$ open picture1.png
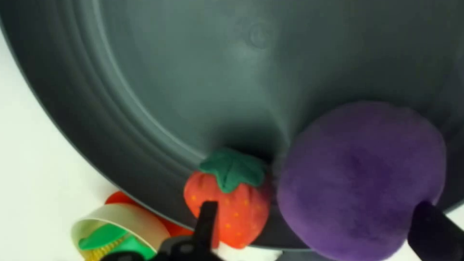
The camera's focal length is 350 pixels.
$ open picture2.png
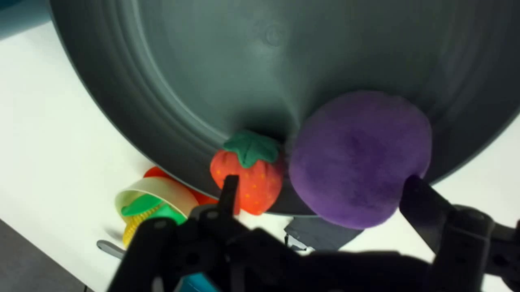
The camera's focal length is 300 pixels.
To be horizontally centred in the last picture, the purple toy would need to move left.
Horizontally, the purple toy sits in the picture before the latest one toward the right.
